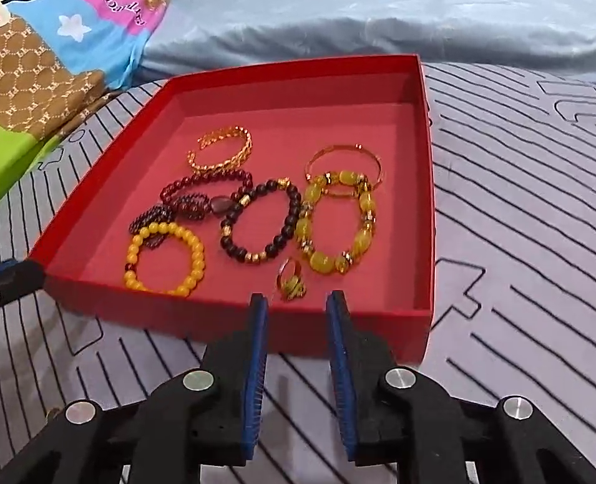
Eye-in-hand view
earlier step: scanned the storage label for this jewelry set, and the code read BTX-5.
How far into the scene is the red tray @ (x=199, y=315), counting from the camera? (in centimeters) 17.3 centimeters
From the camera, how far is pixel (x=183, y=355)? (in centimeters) 20.2 centimeters
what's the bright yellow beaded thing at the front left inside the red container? bracelet
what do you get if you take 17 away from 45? twenty-eight
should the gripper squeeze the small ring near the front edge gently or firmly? gently
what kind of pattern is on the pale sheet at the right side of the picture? thin dark lines
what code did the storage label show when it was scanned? the storage label showed the code BTX-5.
